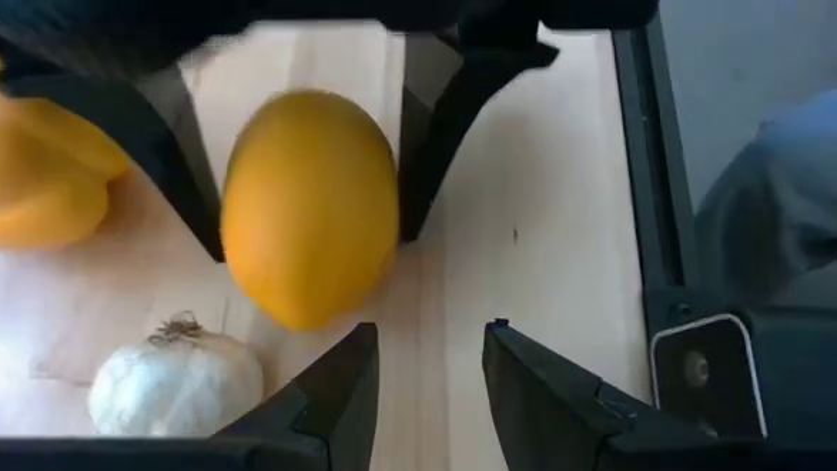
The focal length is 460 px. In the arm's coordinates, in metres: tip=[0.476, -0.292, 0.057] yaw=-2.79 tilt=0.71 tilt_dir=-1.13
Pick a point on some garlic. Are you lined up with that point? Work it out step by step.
Garlic: pixel (178, 383)
Going straight down, the gripper lands at: (432, 372)
Offset right in the picture ≈ -0.069 m
Offset up in the picture ≈ -0.008 m
Picture right, in the arm's axes = (cos(yaw), sin(yaw)) = (cos(-2.79), sin(-2.79)) = (-0.939, -0.344)
Picture up, in the arm's axes = (-sin(yaw), cos(yaw)) = (0.344, -0.939)
Move = offset right * picture right + offset up * picture up = -0.069 * (-0.939, -0.344) + (-0.008) * (0.344, -0.939) = (0.062, 0.031) m
Goal = tip + move = (0.476, -0.292) + (0.062, 0.031) = (0.538, -0.261) m
Distance to move = sqrt(0.062^2 + 0.031^2) = 0.069 m
Lined up (within 0.02 m)? 0.069 >= 0.02, so no
